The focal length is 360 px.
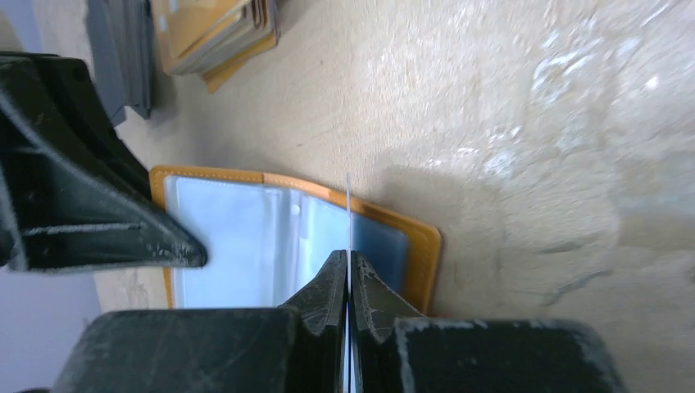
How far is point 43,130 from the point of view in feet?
0.506

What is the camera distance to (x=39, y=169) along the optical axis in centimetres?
16.5

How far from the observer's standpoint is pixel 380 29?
0.464 feet

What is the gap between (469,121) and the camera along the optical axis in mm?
123

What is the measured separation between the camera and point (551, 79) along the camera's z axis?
0.105 m

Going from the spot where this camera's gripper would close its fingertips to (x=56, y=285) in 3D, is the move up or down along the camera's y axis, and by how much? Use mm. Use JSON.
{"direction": "down", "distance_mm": 107}

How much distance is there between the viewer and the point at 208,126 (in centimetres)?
24.4

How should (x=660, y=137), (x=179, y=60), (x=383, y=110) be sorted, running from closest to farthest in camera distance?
(x=660, y=137) < (x=383, y=110) < (x=179, y=60)

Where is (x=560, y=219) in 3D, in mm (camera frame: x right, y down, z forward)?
(63, 6, 109)

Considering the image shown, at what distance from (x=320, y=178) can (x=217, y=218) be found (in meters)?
0.059

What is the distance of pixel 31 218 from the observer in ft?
0.543

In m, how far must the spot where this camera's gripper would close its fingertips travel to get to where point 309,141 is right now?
0.067

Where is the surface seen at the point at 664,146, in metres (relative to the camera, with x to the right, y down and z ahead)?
(0.080, -0.014, 0.090)

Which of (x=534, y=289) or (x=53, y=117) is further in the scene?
(x=53, y=117)

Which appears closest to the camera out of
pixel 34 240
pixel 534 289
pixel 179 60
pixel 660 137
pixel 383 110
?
pixel 660 137

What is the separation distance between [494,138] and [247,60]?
149mm

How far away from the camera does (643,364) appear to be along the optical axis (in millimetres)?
100

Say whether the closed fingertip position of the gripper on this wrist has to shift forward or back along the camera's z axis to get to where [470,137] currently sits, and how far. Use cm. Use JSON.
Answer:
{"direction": "back", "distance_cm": 2.5}

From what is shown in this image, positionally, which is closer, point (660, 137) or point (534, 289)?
point (660, 137)

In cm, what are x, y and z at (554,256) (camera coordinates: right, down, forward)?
(6.3, 1.7, 11.2)

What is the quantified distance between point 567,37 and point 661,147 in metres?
0.039

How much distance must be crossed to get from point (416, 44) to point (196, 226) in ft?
0.459

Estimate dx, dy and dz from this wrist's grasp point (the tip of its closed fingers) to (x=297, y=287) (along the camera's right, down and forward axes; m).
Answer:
(-0.029, 0.020, 0.042)

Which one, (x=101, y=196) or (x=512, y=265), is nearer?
(x=512, y=265)

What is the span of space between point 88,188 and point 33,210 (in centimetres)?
2.5

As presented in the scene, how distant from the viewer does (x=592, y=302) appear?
0.106 metres
